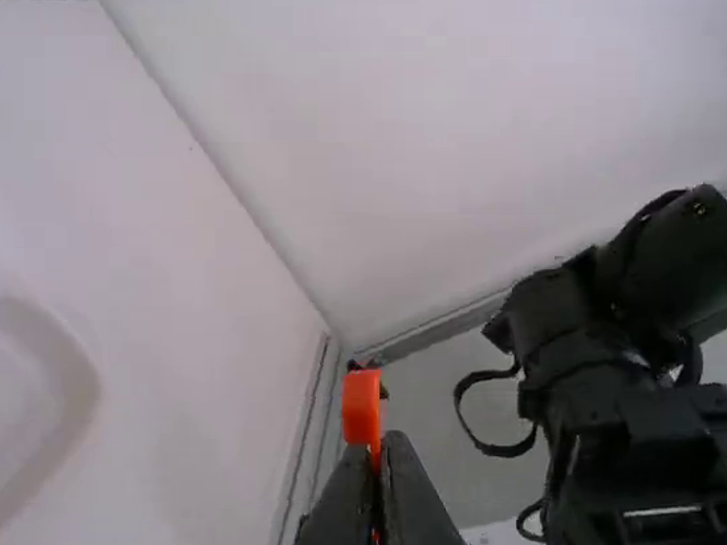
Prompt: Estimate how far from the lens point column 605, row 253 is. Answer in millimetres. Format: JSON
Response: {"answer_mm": 262}

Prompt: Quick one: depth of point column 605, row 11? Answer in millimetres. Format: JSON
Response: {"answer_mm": 771}

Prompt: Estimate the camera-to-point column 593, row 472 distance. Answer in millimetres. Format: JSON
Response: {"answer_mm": 201}

